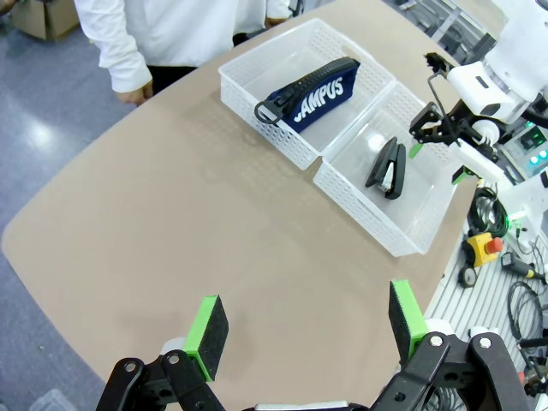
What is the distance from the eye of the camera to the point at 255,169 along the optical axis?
488 millimetres

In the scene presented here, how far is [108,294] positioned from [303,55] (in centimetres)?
58.5

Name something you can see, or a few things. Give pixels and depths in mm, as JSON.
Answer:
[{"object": "slim black stapler", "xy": [387, 167], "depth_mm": 531}]

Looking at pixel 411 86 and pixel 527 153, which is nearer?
pixel 411 86

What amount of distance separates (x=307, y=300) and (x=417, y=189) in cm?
31.5

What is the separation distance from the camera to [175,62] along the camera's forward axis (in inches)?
25.08

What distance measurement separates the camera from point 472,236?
2.310 ft

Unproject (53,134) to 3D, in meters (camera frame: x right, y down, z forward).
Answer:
(-1.178, -0.399, 1.316)

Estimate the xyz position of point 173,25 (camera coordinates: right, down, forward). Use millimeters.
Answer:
(-214, -386, 545)

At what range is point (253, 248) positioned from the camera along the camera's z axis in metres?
0.443

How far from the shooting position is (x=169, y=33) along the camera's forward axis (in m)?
0.558

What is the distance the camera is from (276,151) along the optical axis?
0.512 m

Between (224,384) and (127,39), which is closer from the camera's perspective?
(224,384)

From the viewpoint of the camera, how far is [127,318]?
0.362 meters

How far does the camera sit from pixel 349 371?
1.357ft

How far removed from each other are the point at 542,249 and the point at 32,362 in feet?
6.912

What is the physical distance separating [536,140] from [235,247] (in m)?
2.520

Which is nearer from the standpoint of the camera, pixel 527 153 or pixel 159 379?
pixel 159 379
